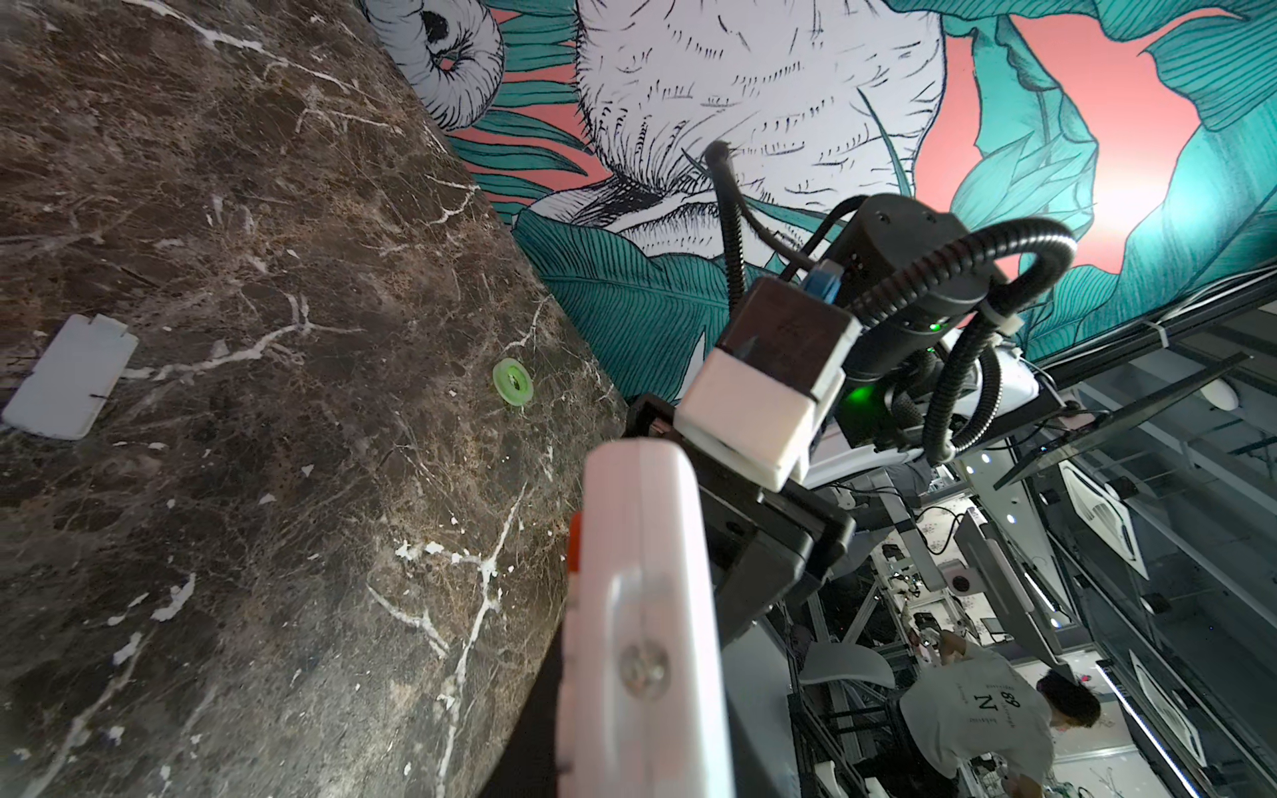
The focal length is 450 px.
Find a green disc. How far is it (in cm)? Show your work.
Location: (512, 380)
Edge pixels: (499, 361), (525, 403)
Apparent size = √((525 − 499)² + (403 − 361)²) = 49 px
True size ≈ 5.2 cm
Distance from the camera = focal length × true size / apparent size = 450 × 5.2 / 49 = 47.8 cm
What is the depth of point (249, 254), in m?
0.312
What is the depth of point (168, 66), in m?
0.321
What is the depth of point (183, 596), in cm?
21.0
